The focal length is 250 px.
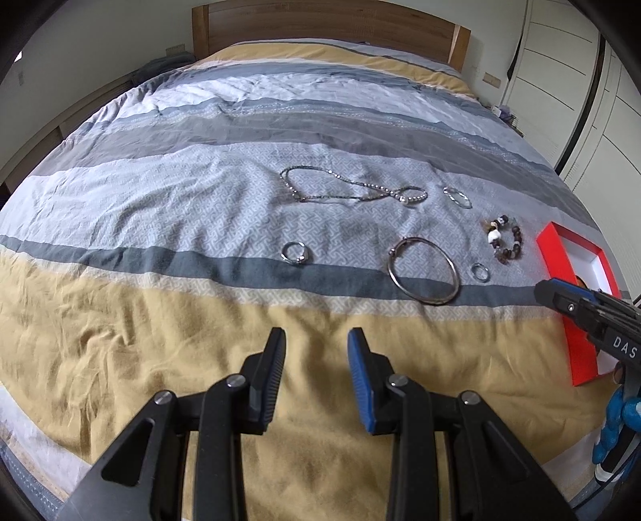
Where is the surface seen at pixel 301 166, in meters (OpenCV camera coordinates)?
(-0.018, -0.116, 0.259)

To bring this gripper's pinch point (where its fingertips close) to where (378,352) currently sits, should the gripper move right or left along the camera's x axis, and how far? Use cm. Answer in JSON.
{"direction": "right", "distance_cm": 4.0}

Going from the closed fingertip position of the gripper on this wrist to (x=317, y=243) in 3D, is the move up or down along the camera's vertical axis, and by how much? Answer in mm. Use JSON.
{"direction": "up", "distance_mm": 55}

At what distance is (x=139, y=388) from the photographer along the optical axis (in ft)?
0.37

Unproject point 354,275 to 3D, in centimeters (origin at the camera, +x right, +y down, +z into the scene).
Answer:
(2.7, 0.5, 18.1)

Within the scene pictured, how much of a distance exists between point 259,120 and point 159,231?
26.3 cm

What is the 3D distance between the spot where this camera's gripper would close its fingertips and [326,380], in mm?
31

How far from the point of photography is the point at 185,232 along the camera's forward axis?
192 mm

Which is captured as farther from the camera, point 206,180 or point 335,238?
point 206,180

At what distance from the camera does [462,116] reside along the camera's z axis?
54.9 centimetres

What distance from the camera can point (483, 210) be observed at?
25.2cm

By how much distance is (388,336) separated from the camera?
0.16 meters

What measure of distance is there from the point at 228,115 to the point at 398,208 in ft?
1.14

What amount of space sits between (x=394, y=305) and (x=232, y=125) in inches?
14.11

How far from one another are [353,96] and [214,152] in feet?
1.36

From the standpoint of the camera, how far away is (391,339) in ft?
0.51

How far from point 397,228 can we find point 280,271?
118 millimetres

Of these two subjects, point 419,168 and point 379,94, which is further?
point 379,94

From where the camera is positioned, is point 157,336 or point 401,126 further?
point 401,126

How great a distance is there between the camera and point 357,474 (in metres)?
0.10

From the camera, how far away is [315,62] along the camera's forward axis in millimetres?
807

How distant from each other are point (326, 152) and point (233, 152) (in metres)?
0.12

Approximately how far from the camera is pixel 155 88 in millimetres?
635

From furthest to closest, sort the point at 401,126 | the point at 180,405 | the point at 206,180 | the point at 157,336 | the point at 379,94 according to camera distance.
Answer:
the point at 379,94, the point at 401,126, the point at 206,180, the point at 157,336, the point at 180,405

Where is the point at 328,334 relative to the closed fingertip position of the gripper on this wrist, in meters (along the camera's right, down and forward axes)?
(0.007, 0.006, 0.024)

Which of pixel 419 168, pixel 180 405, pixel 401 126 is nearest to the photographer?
pixel 180 405

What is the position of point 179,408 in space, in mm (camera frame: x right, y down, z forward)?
(-48, 48, 66)
